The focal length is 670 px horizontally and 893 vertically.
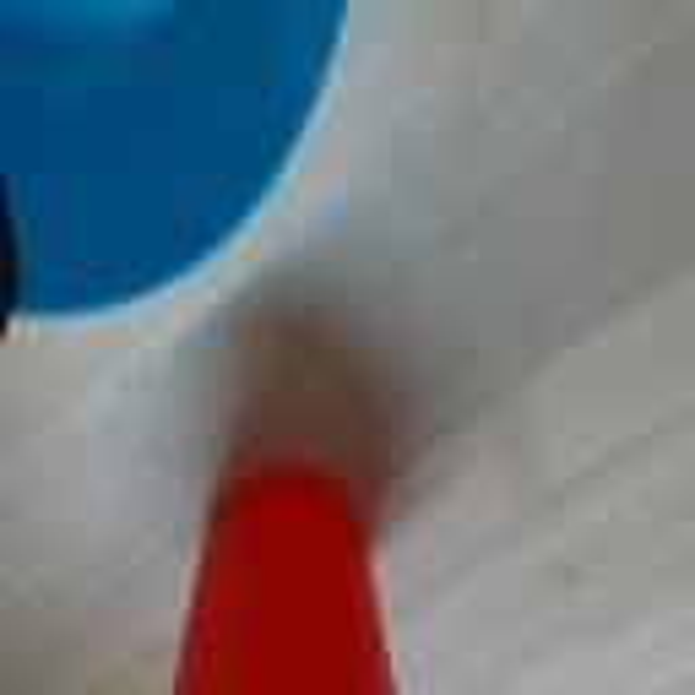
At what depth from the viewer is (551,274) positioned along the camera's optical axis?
171mm

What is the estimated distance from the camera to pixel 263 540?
0.164 metres

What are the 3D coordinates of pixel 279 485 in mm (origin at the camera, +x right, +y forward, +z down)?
(-19, 182, 29)

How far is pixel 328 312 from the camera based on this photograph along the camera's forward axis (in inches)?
6.72

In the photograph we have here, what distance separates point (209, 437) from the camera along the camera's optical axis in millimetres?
183

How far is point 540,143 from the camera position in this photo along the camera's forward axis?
157 mm

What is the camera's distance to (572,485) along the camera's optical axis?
20.1cm

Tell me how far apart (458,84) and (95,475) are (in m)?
0.123

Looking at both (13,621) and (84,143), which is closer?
(84,143)

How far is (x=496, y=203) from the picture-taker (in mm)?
162

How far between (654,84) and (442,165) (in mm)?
49

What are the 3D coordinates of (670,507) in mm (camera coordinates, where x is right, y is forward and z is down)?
(99, 207, 37)

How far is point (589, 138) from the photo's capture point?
157 millimetres

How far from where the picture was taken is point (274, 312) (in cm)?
16.9

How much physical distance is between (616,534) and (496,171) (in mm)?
103

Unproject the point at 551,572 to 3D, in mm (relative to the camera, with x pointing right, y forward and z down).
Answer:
(65, 217, 55)

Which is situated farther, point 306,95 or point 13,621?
point 13,621

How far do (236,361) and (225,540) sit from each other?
34mm

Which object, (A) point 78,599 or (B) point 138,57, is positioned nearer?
(B) point 138,57

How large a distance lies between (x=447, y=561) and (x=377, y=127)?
110 millimetres

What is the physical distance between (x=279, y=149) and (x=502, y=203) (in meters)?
0.072
